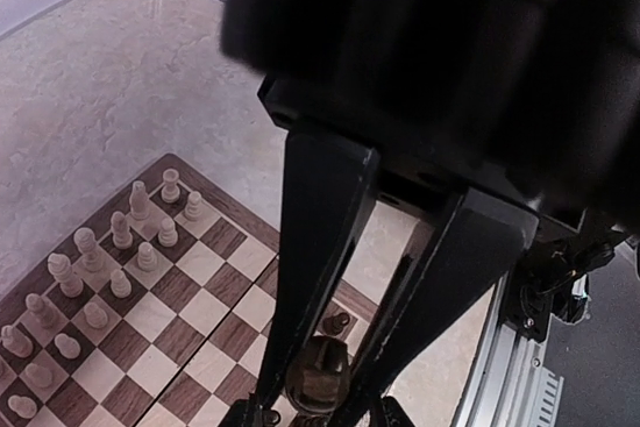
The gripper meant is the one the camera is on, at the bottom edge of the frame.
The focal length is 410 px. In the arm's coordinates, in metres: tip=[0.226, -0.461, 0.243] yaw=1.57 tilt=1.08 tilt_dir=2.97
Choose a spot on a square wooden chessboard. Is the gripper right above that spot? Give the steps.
Square wooden chessboard: at (128, 413)
Where the gripper would land: (314, 414)
Offset right in the image ≈ -0.074 m
Offset up in the image ≈ 0.012 m
Image right, in the arm's axes = (cos(yaw), sin(yaw)) = (cos(1.57), sin(1.57)) = (0.001, 1.000)
Image up, in the arm's axes = (-sin(yaw), cos(yaw)) = (-1.000, 0.001)
Move = offset right × image right + offset up × image up = -0.074 × (0.001, 1.000) + 0.012 × (-1.000, 0.001) = (-0.012, -0.074) m
Goal = tip + move = (0.226, -0.461) + (-0.012, -0.074) = (0.214, -0.535) m
Distance to move = √((-0.012)² + (-0.074)²) = 0.075 m
Lined up (within 0.02 m)? 0.075 ≥ 0.02, so no
